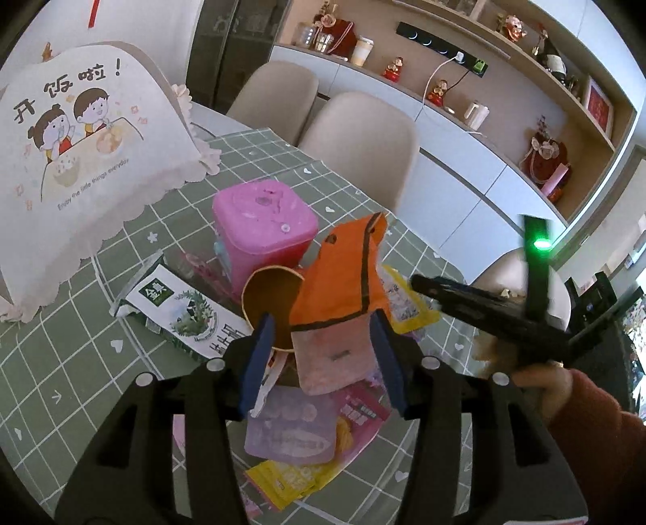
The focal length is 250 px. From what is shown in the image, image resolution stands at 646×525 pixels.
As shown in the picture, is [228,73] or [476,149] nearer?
[476,149]

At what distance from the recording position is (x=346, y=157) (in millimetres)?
878

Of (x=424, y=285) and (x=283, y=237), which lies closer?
(x=283, y=237)

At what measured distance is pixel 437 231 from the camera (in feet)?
3.524

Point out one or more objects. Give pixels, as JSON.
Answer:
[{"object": "orange snack bag", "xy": [343, 282]}, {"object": "pink-and-yellow wrapper", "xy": [291, 481]}]

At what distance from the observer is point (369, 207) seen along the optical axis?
439 mm

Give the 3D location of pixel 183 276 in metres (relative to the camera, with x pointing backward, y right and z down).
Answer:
(-0.218, -0.135, 0.019)

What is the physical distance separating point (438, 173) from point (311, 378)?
1038 millimetres

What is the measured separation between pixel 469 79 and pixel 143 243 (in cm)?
138.9

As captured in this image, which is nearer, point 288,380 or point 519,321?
point 519,321

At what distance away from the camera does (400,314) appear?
9.10 inches

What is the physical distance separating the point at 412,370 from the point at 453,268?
15.95 inches

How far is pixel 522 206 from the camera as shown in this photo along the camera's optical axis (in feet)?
2.556

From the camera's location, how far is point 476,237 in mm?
974

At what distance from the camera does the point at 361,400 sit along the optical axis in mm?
201

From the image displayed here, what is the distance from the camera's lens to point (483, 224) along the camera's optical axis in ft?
3.043

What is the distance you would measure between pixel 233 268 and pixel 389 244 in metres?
0.261

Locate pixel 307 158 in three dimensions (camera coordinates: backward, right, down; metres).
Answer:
(-0.485, -0.026, -0.205)
